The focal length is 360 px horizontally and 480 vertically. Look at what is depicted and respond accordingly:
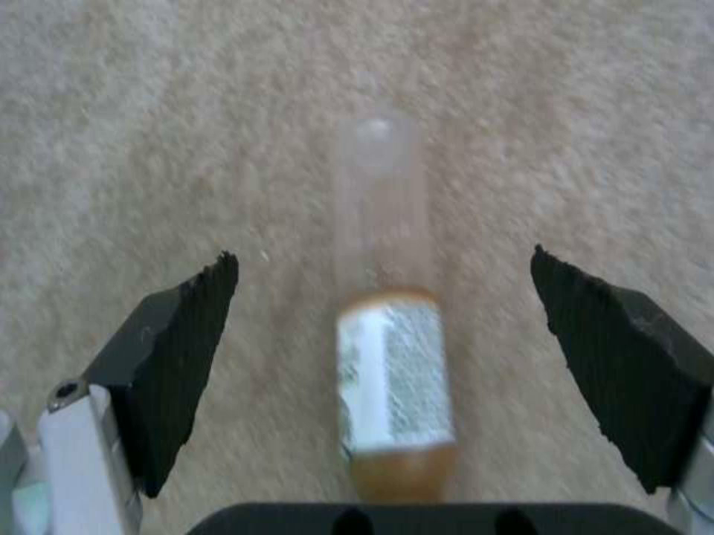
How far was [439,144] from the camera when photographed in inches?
9.42

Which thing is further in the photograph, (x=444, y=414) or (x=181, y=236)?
(x=181, y=236)

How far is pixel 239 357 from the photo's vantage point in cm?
21.2

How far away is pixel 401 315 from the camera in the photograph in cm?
15.9

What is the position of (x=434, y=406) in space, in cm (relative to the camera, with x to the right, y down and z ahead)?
(3.2, 4.4, 15.2)

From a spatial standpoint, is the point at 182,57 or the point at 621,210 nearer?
the point at 621,210

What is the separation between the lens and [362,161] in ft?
0.782

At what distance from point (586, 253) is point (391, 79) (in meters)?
0.152

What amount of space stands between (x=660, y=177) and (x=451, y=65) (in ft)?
0.460

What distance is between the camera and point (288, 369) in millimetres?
207

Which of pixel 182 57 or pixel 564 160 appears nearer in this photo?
pixel 564 160

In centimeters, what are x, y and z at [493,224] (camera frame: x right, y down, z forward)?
(8.2, -2.0, 22.1)

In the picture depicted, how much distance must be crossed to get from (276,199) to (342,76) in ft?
0.277

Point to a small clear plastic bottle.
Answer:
(391, 349)

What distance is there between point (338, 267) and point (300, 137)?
3.10 inches

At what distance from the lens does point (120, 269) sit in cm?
23.4

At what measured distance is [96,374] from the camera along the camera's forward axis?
0.072 m

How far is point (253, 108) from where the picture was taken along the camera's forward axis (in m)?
0.259
